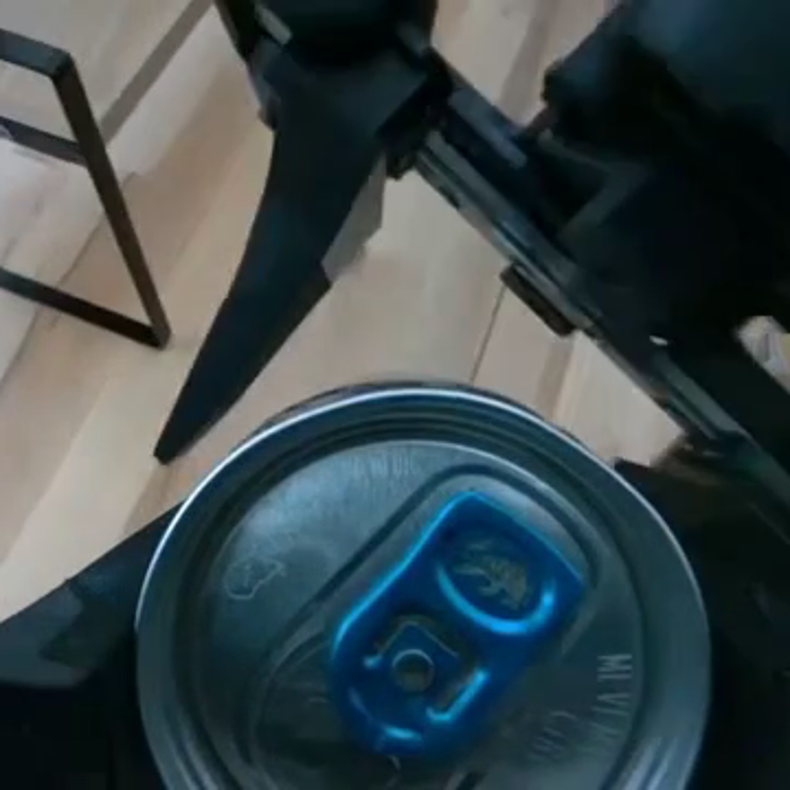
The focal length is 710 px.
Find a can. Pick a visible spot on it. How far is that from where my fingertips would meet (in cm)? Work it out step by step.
Where the fingertips would meet: at (388, 525), depth ≈ 11.0 cm
Can: at (420, 615), depth ≈ 7.0 cm
Forward = object depth - fingertip depth = 7.0 - 11.0 = -4.0 cm
Right of the fingertips ≈ 0.0 cm
Down from the fingertips ≈ 0.2 cm
Distance = √(forward² + right² + down²) = √((-4.0)² + 0.0² + 0.2²) = 4.0 cm
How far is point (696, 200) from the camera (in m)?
0.116
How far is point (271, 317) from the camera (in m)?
0.137
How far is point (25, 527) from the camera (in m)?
0.337
